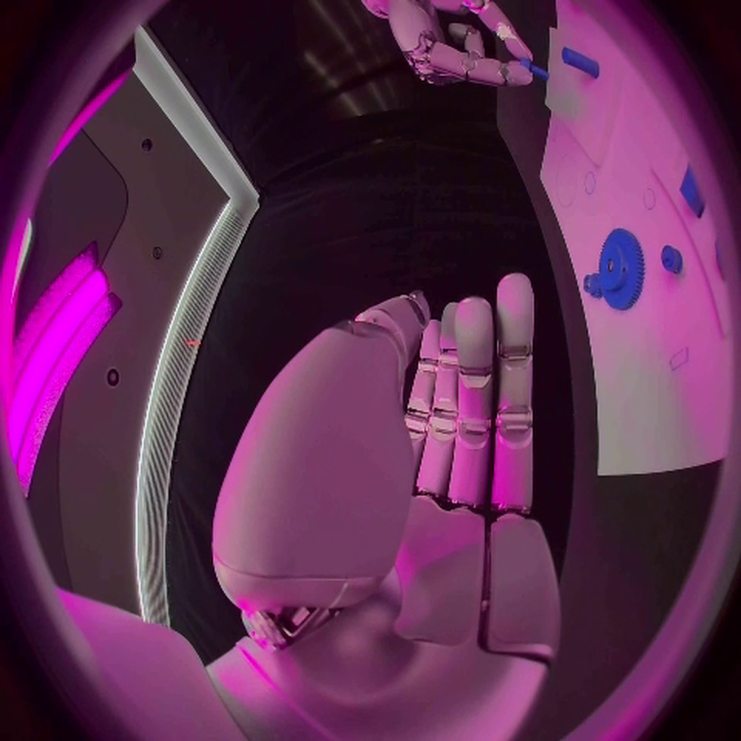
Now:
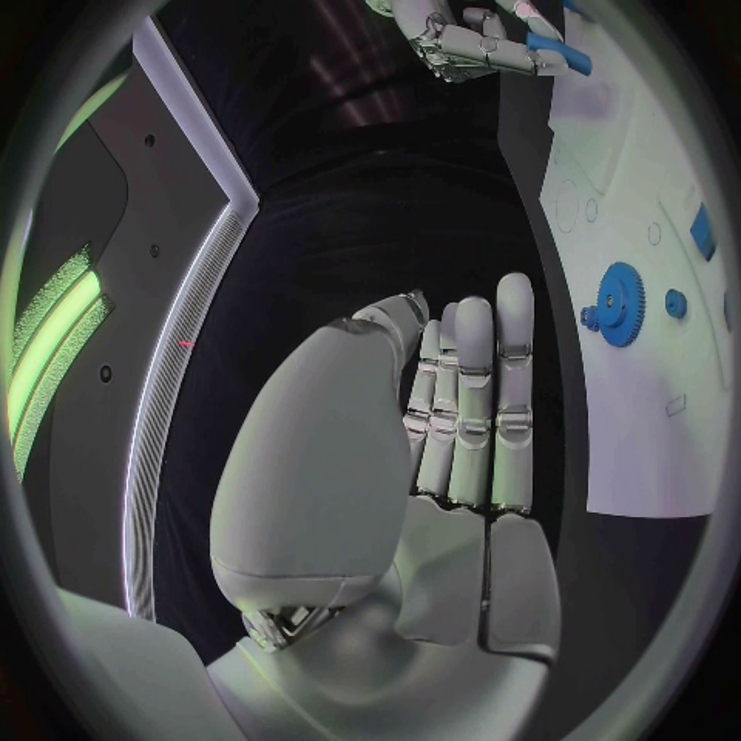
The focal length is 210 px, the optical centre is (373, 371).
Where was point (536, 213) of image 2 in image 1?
[537, 191]
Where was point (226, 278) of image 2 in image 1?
[229, 275]
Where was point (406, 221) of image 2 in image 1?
[408, 207]
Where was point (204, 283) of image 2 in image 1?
[208, 281]
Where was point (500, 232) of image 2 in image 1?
[502, 214]
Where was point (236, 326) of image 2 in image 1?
[242, 321]
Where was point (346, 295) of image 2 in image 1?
[350, 286]
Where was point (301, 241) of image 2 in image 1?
[304, 233]
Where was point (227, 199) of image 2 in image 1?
[227, 198]
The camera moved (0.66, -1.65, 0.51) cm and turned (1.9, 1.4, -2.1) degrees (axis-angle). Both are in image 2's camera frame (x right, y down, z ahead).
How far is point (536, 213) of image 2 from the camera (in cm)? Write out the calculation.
In image 1: (537, 191)
Lens distortion: too large to triangulate
Depth by eye ≈ 28.0 cm
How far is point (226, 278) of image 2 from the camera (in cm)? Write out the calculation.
In image 1: (229, 275)
Lens distortion: too large to triangulate
Depth by eye ≈ 115.9 cm
